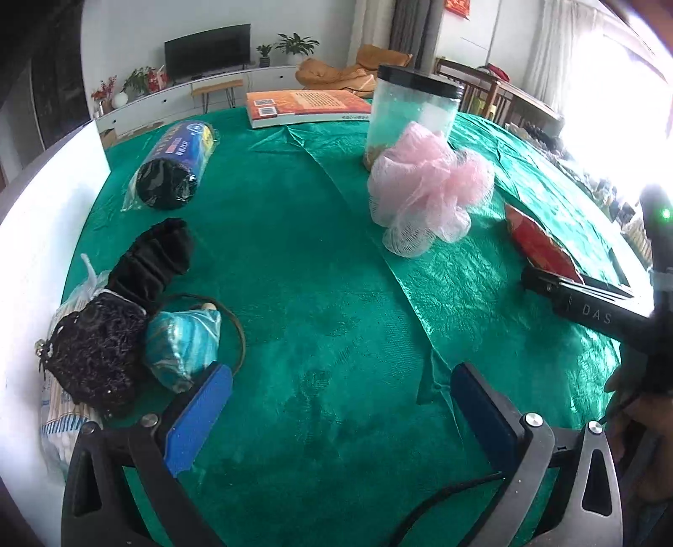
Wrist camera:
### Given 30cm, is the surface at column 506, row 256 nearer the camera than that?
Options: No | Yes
Yes

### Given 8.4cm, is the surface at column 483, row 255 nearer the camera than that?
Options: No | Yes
No

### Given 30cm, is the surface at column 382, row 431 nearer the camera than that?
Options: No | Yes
Yes

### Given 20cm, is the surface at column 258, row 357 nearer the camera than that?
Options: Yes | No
Yes

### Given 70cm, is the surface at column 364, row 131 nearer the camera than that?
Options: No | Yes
Yes

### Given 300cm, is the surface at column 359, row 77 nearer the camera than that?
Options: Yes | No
Yes

